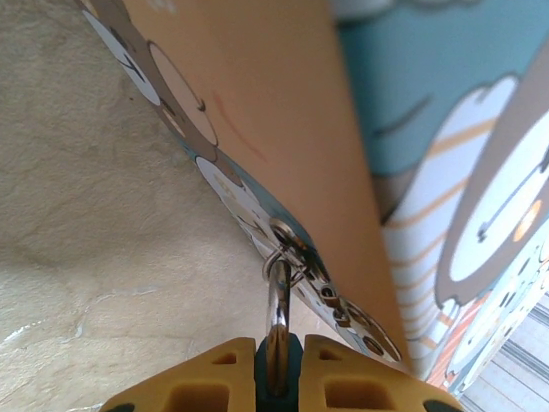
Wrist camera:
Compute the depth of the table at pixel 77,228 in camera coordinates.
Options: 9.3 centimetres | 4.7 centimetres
9.3 centimetres
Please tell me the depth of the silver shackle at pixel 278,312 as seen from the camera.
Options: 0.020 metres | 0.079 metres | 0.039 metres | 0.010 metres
0.079 metres
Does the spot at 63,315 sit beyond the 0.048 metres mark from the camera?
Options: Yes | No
Yes
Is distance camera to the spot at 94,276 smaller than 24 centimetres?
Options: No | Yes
Yes
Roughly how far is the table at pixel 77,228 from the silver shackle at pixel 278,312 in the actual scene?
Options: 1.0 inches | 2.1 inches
2.1 inches
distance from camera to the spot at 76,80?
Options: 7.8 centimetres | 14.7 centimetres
7.8 centimetres
